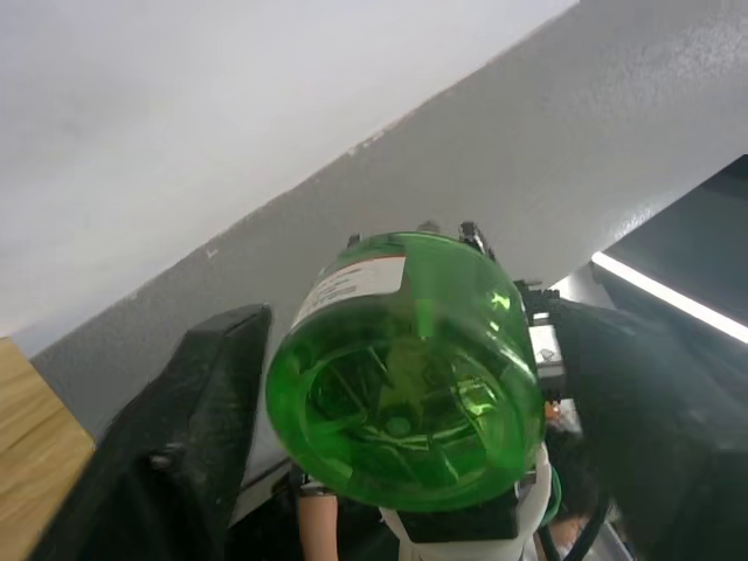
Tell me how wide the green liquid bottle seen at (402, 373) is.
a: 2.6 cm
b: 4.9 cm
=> b: 4.9 cm
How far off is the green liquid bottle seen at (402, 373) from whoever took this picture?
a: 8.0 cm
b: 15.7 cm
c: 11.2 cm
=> a: 8.0 cm
